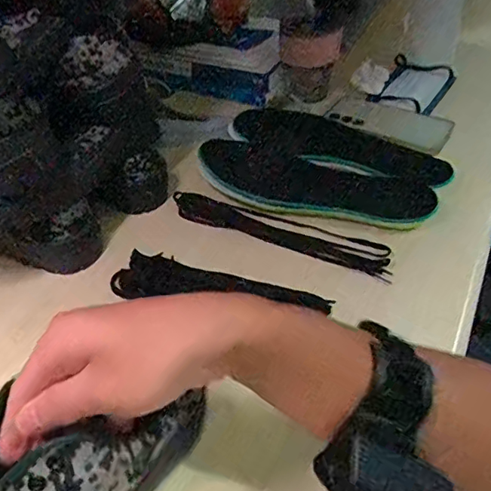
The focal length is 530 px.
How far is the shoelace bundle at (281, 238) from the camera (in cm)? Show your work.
Opposite edges: (172, 197), (389, 265)
Actual span ~ 24.0 cm
Span in pixels = sqrt((389 - 172)**2 + (265 - 197)**2) = 227 px
Distance from the camera = focal length * actual span / span in pixels = 530 * 24.0 / 227 = 56.0 cm
